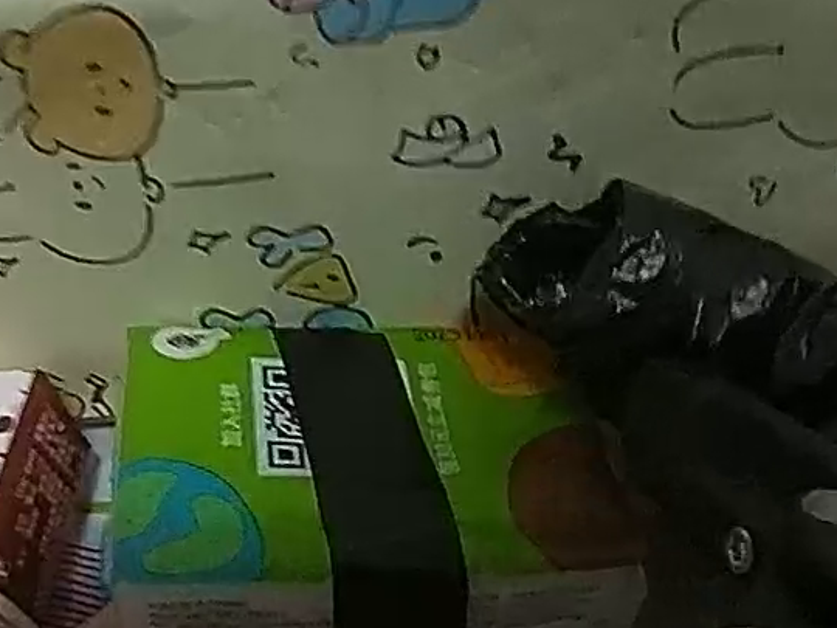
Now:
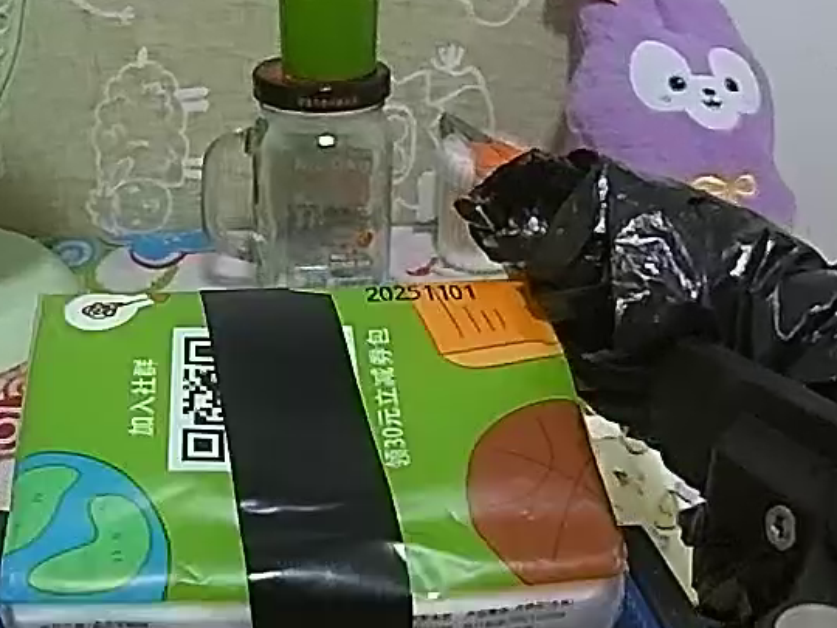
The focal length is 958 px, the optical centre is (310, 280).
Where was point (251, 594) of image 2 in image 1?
moved
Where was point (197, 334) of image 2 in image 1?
moved
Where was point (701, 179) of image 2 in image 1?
out of view
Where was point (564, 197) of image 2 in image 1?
moved
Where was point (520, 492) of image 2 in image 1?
moved
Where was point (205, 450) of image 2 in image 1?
moved
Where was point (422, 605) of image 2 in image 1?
moved
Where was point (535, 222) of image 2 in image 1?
moved
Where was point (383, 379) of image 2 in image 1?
moved
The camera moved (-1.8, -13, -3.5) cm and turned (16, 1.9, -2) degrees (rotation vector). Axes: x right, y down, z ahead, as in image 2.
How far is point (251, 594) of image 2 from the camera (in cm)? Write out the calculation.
In image 1: it moved, so can't triangulate
Estimated depth ~ 9.7 cm
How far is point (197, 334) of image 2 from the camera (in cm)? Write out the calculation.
In image 1: it moved, so can't triangulate
Estimated depth ~ 12.3 cm
